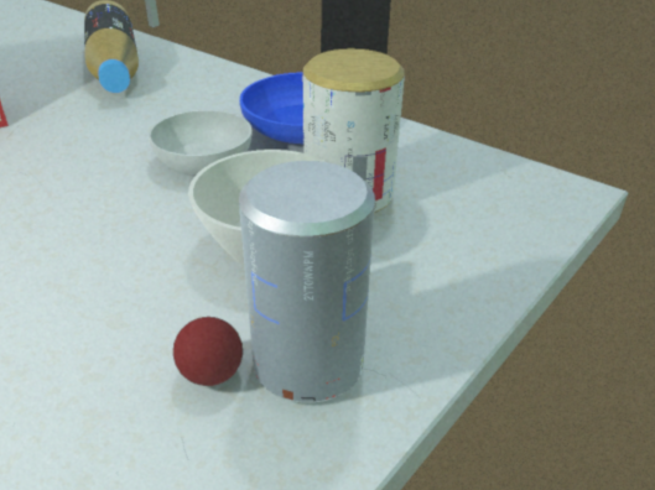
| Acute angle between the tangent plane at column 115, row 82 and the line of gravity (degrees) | 0 |
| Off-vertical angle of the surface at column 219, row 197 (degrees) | 26 |
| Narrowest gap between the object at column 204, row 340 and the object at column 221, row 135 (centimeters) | 20.0 |
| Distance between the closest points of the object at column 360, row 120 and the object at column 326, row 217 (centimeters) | 12.7 |
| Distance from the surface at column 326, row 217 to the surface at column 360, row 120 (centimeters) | 18.8 |
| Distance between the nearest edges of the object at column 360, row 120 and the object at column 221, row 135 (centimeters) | 6.0 |
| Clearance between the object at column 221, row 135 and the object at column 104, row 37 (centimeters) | 10.9 |
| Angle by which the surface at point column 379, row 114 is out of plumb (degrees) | 0 |
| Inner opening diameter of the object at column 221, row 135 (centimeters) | 8.5 |
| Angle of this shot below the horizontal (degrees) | 36 |
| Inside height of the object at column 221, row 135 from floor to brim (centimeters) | 2.5 |
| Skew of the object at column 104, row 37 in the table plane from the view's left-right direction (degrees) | 73 |
